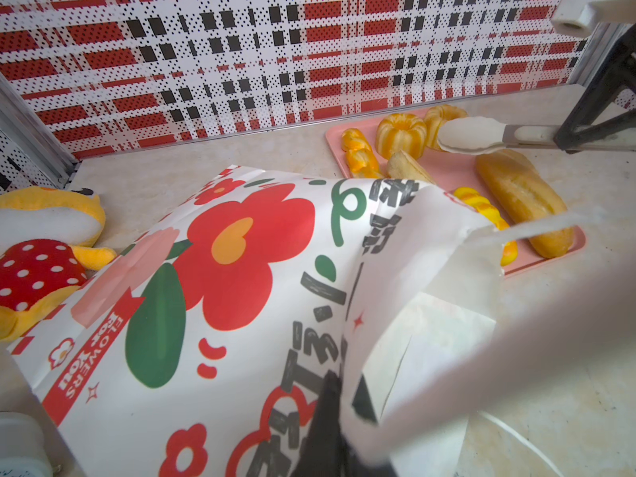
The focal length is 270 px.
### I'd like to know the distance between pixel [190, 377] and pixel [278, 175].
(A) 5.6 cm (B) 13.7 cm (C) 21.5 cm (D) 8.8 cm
B

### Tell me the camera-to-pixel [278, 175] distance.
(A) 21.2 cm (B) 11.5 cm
A

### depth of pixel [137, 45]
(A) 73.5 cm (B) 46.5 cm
B

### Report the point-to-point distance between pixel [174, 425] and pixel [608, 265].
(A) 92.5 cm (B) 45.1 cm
B

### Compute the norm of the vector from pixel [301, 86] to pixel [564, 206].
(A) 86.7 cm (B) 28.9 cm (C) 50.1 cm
C

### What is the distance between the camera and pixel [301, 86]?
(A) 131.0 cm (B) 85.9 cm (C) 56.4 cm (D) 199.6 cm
C

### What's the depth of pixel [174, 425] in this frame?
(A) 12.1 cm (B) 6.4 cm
A

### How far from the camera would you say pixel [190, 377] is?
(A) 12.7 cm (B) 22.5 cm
A

